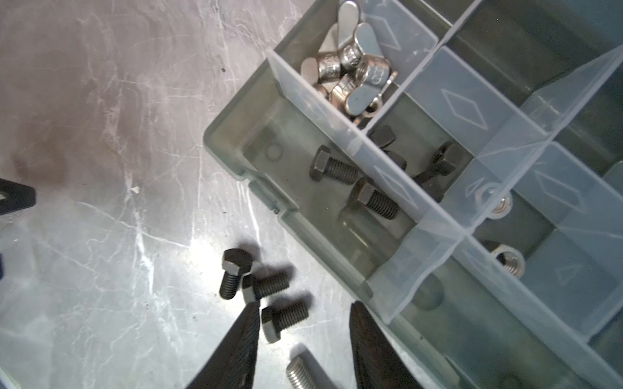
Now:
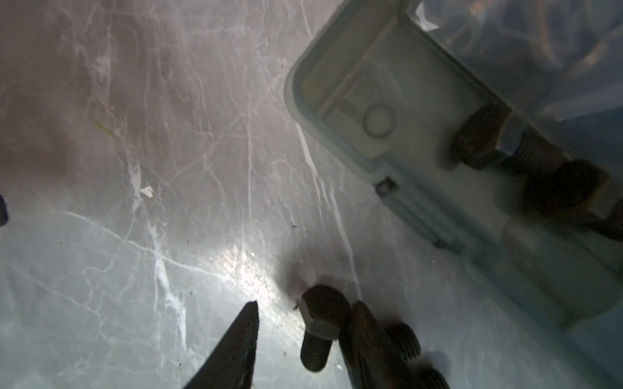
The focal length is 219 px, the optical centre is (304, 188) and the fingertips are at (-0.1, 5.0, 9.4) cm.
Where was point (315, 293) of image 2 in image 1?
[233, 252]
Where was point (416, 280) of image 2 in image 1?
[294, 246]
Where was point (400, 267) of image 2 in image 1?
[285, 238]
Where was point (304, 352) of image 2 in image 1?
[221, 286]
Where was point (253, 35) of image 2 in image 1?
[206, 100]
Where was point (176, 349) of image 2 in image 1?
[145, 294]
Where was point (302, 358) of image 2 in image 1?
[220, 291]
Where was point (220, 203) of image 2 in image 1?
[180, 198]
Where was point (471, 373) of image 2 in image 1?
[325, 303]
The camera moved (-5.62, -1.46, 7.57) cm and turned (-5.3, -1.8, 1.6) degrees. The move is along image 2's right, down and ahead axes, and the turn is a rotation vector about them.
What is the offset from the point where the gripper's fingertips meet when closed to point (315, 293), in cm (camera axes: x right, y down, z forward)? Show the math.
Same point in image 1: (233, 252)
Lens distortion: small
With the camera's turn undone = (233, 252) rotated by (5.3, 1.8, -1.6) degrees = (244, 232)
Shift in x = 244 - 315 = -71 px
Pixels from centre = 244 - 304 = -60 px
Depth = (focal length × move right - pixels from centre × move ahead) / shift = (219 × (-5.62) - (-60) × 7.57) / (-71) = (-1230.78 - (-454.2)) / (-71) = -776.58 / (-71) = 10.9 cm
Right of the camera ≈ 0.6 cm
Down from the camera ≈ 4.9 cm
From the fingertips = (right, down, depth) - fingertips = (0.6, 4.9, 10.9) - (-0.1, 5.0, 9.4) = (0.7, -0.1, 1.5) cm
Would closing now pinch that exact spot? maybe
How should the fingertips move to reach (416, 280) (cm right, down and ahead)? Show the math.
Same point in image 1: (294, 246)
Lens distortion: small
With the camera's turn undone = (294, 246) rotated by (5.3, 1.8, -1.6) degrees = (302, 225)
Shift in x = 302 - 416 = -114 px
Pixels from centre = 302 - 304 = -2 px
Depth = (focal length × move right - pixels from centre × move ahead) / shift = (219 × (-5.62) - (-2) × 7.57) / (-114) = (-1230.78 - (-15.14)) / (-114) = -1215.64 / (-114) = 10.7 cm
Right of the camera ≈ 5.5 cm
Down from the camera ≈ 4.2 cm
From the fingertips = (right, down, depth) - fingertips = (5.5, 4.2, 10.7) - (-0.1, 5.0, 9.4) = (5.6, -0.8, 1.3) cm
Would closing now pinch that exact spot? no
